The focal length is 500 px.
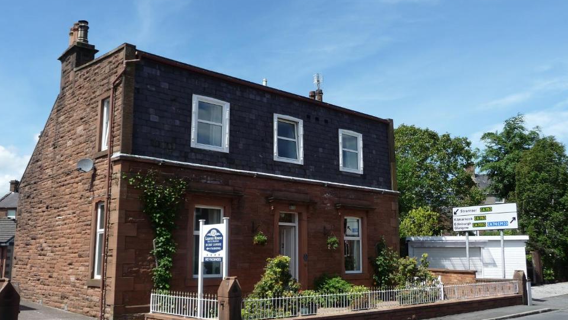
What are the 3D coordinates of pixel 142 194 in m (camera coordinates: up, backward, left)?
(-0.95, -13.76, 3.89)

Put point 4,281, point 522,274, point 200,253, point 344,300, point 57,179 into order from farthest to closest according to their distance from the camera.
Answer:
point 522,274, point 57,179, point 344,300, point 200,253, point 4,281

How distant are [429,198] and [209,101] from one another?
26.8 meters

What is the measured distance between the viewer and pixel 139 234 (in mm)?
13589

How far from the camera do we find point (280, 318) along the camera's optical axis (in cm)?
1164

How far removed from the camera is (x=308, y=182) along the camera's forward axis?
18.2m

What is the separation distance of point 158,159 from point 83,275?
160 inches

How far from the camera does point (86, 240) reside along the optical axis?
48.2ft

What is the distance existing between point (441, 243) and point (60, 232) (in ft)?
62.3

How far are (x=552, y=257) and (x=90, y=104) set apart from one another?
29384mm

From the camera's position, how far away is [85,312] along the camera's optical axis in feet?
46.0

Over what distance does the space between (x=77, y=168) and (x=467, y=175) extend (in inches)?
1244

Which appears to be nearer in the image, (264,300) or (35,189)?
(264,300)

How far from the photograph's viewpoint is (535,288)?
26.9m

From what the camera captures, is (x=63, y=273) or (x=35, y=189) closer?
(x=63, y=273)

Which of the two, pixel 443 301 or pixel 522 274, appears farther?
pixel 522 274

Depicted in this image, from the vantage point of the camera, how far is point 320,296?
41.3 feet

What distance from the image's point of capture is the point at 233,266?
50.6 feet

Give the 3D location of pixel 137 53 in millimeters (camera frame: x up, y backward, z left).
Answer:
(3103, -14510, 4256)

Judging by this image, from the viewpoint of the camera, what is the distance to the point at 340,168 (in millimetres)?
19865

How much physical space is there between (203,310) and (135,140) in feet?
17.5

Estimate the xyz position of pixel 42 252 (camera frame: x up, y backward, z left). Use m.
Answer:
(-3.13, -16.91, 8.19)

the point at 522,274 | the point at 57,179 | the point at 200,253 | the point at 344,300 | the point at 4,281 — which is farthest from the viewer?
the point at 522,274
